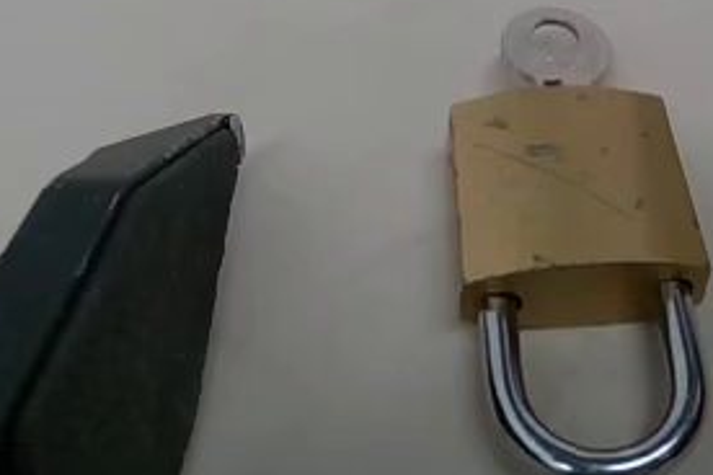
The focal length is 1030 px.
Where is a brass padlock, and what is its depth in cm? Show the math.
Pixel: (572, 187)
Edges: (460, 254), (702, 238)
Span in pixels = sqrt((702 - 460)^2 + (254 - 238)^2) = 243 px
Physical span: about 2.2 cm
Depth = focal length * physical span / span in pixels = 1030 * 2.2 / 243 = 9.3 cm
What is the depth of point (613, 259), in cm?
9.1
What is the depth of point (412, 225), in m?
0.10
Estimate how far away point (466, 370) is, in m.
0.09
